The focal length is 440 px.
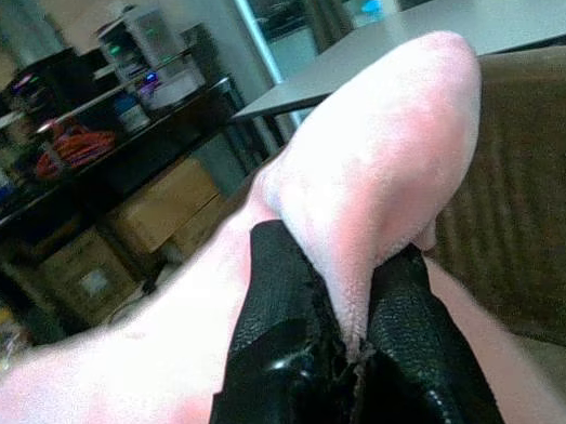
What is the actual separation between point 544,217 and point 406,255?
0.550 m

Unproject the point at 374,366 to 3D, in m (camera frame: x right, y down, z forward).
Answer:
(0.013, 0.021, 0.060)

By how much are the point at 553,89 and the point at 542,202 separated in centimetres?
14.0

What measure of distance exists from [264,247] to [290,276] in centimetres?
1.1

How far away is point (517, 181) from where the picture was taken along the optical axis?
55.1 cm

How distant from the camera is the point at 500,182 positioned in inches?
22.41

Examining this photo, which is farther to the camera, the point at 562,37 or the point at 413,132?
the point at 562,37

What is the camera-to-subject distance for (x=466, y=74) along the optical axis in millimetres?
87

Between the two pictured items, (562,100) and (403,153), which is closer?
(403,153)

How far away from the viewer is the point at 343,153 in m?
0.072

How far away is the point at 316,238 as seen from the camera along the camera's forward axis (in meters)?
0.067

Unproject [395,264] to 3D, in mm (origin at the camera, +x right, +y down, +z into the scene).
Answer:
(19, 9, 72)

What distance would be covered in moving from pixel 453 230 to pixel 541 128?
18.0cm

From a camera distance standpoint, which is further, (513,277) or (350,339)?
(513,277)

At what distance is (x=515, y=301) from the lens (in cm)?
60.5

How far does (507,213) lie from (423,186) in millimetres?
567

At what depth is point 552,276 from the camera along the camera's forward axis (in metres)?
0.548

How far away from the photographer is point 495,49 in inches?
26.34

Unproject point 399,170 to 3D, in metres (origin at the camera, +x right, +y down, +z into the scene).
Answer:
(0.019, -0.007, 0.070)

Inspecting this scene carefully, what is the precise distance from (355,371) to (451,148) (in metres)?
0.041

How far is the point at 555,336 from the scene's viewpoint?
0.591 meters
